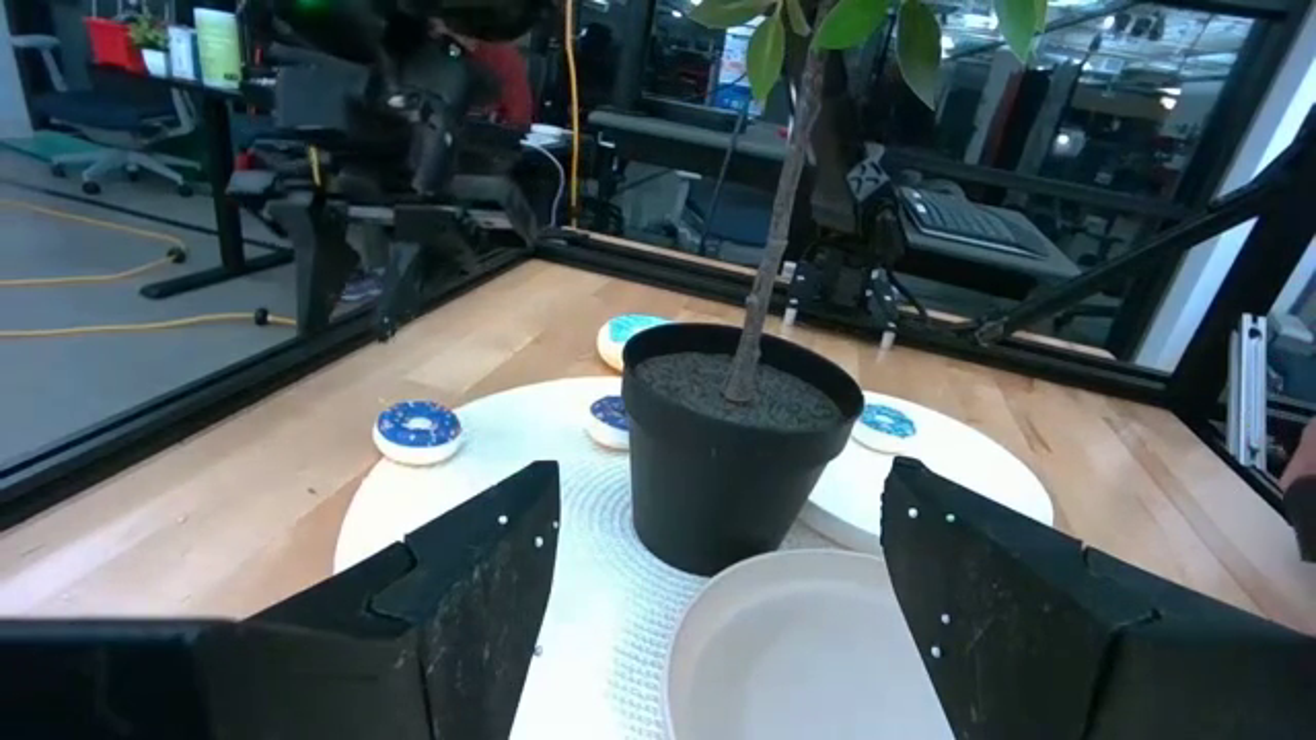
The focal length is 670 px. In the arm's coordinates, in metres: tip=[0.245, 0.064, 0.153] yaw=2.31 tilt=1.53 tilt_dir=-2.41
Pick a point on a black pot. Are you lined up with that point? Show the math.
Black pot: pixel (735, 445)
Going straight down, the gripper lands: below the picture
Gap right in the picture ≈ 0.034 m
Gap up in the picture ≈ 0.163 m
Picture right, in the arm's axes = (cos(yaw), sin(yaw)) = (cos(2.31), sin(2.31)) = (-0.674, 0.739)
Picture up, in the arm's axes = (-sin(yaw), cos(yaw)) = (-0.739, -0.674)
Move = gap right × picture right + gap up × picture up = 0.034 × (-0.674, 0.739) + 0.163 × (-0.739, -0.674) = (-0.143, -0.085) m
Target = tip + move = (0.245, 0.064) + (-0.143, -0.085) = (0.102, -0.021) m
Length of the move = √((-0.143)² + (-0.085)²) = 0.166 m
Lined up (within 0.02 m)? 0.166 ≥ 0.02, so no
